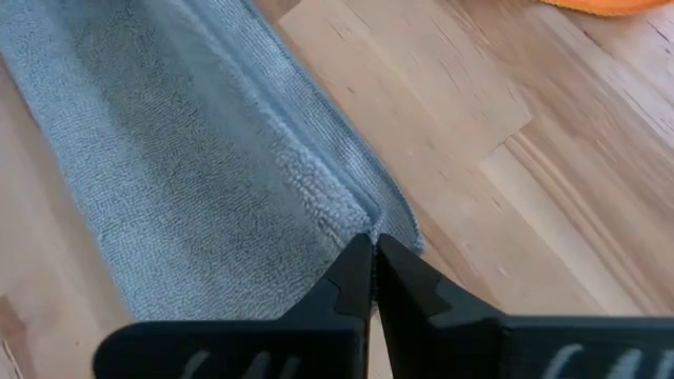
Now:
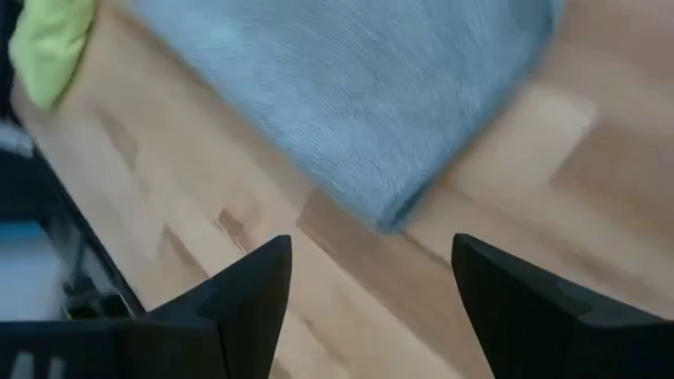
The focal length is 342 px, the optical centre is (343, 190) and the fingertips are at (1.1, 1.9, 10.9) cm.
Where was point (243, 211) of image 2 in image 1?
[35, 310]
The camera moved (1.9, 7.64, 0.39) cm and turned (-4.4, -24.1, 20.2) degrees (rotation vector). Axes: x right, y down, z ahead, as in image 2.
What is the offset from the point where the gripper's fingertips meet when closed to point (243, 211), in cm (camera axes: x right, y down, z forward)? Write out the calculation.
In image 1: (35, 310)
Lens distortion: small
Corrected for the turn = (35, 310) rotated by (4.4, 24.1, -20.2) degrees = (274, 316)
Parallax in y = 316 - 211 = 105 px
Pixels from centre = 316 - 190 = 126 px
Depth = (focal length * move down - pixels from centre * move ahead) / parallax = (342 * 7.64 - 126 * 0.39) / 105 = (2612.88 - 49.14) / 105 = 2563.74 / 105 = 24.4 cm
Right of the camera = (x - centre x) * depth / focal length = (243 - 343) * 24.4 / 342 = -7.1 cm
Down from the camera = (y - centre y) * depth / focal length = (211 - 190) * 24.4 / 342 = 1.5 cm
Offset = (right, down, depth) - fingertips = (-7.1, 1.5, 24.4) - (1.1, 1.9, 10.9) = (-8.2, -0.4, 13.5) cm
Would closing now pinch that exact spot? no
